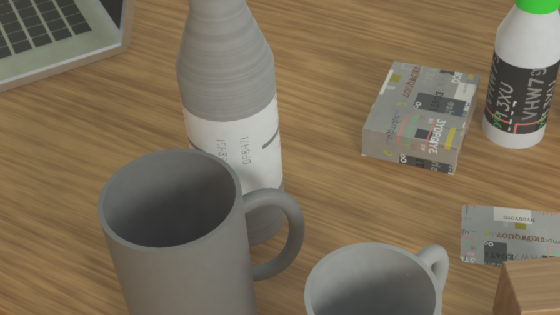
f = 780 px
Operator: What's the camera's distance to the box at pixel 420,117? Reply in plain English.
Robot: The depth is 59 cm.
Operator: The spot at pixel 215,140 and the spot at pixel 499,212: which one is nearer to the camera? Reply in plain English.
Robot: The spot at pixel 215,140 is the nearer one.
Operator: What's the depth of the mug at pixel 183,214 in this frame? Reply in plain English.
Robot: The camera is 49 cm from the mug at pixel 183,214.
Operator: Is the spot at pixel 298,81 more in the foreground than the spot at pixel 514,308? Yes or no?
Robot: no
